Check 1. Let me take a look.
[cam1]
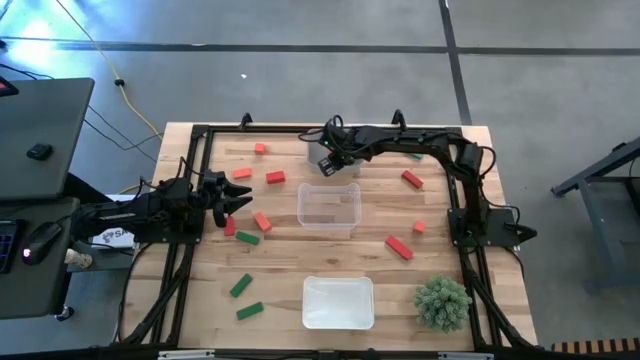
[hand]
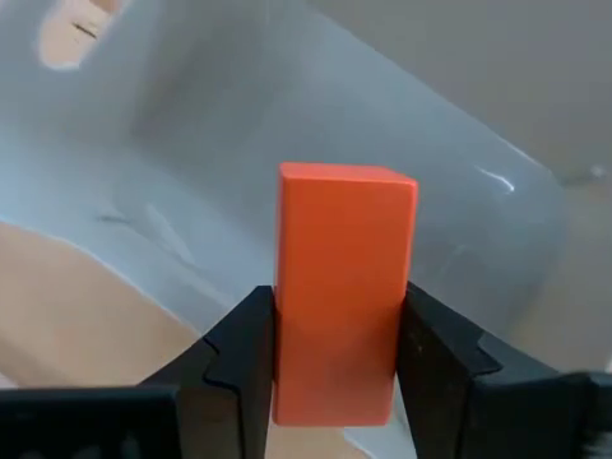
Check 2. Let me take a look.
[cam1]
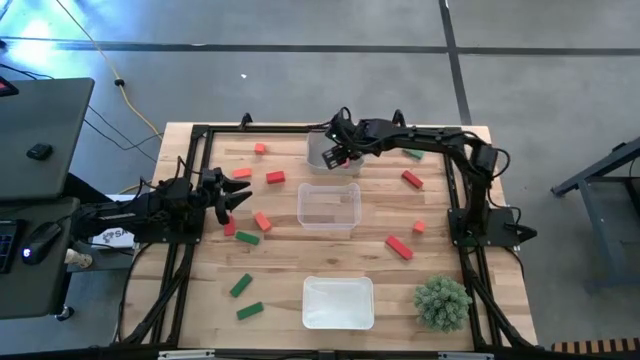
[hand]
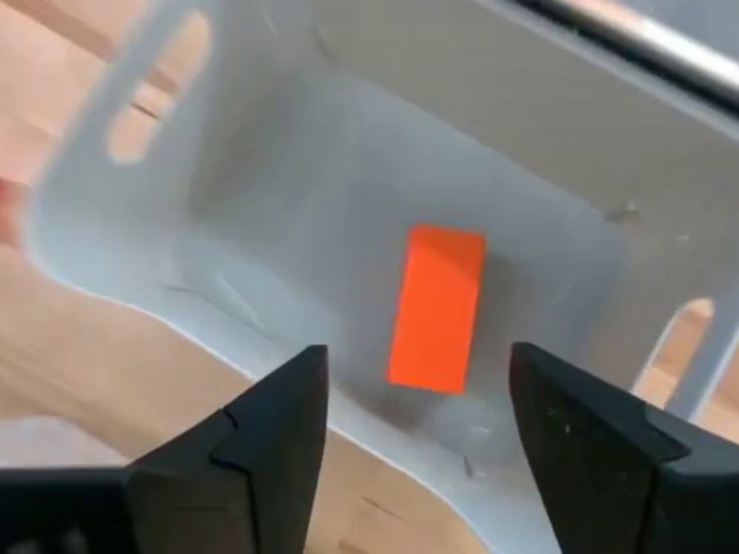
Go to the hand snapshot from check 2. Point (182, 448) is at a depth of 6.3 cm.
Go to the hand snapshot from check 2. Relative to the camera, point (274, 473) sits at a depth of 6.9 cm.
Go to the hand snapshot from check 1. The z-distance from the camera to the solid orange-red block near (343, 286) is 8.9 cm.
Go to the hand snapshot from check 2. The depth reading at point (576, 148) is 18.9 cm.
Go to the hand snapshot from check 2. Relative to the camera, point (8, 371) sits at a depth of 22.4 cm.
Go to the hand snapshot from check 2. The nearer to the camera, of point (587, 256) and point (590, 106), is point (590, 106).
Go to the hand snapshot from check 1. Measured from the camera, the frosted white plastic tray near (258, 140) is 17.7 cm away.
